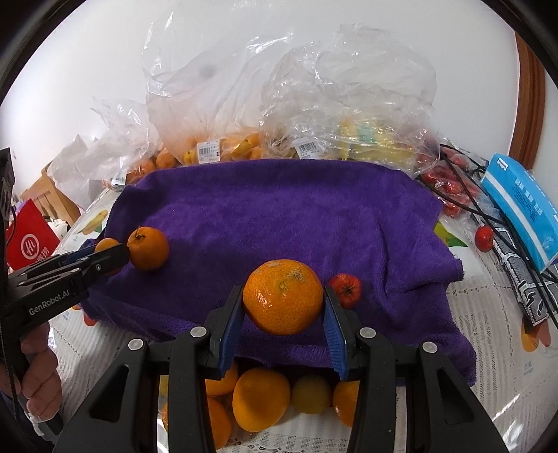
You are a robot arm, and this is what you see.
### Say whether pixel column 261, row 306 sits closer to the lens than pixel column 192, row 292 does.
Yes

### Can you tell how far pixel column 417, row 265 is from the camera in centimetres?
It's 12.6 cm away.

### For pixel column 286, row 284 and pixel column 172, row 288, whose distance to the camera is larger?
Pixel column 172, row 288 is farther.

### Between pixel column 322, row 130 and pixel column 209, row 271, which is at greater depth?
Farther: pixel column 322, row 130

